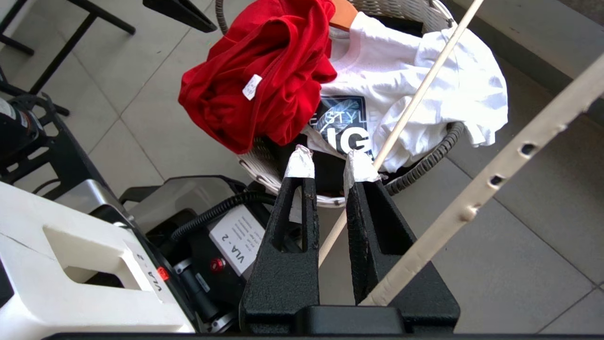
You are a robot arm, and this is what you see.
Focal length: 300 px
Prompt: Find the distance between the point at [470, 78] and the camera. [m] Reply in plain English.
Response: The point at [470, 78] sits 0.352 meters from the camera.

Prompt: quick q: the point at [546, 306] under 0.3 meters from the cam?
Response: No.

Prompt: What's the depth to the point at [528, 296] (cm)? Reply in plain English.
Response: The depth of the point at [528, 296] is 59.9 centimeters.

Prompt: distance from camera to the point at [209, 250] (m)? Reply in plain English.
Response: The point at [209, 250] appears at a camera distance of 0.582 meters.

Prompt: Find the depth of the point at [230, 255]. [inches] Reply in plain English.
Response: The point at [230, 255] is at a depth of 21.9 inches.

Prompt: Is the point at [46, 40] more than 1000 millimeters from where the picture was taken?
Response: Yes.

